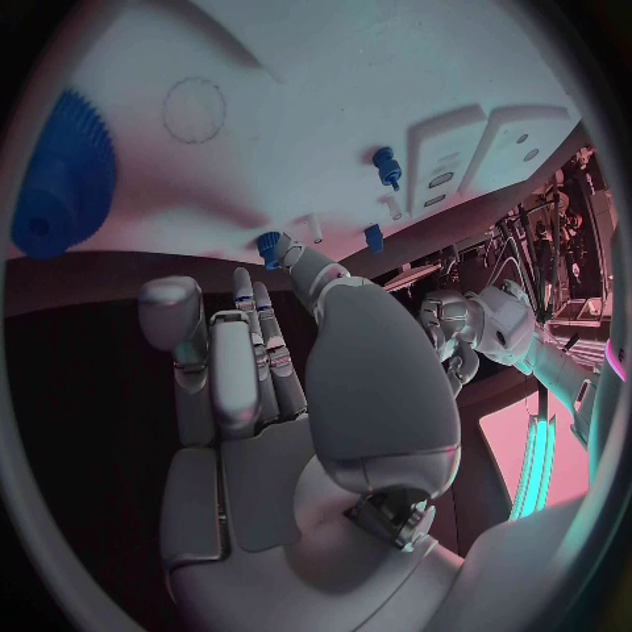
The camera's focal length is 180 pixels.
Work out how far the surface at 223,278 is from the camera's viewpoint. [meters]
0.205

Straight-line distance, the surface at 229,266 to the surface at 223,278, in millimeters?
26

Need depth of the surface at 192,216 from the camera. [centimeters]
8.7

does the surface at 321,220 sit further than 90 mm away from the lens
Yes

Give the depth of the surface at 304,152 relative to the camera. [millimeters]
77

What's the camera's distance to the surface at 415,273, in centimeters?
137.4

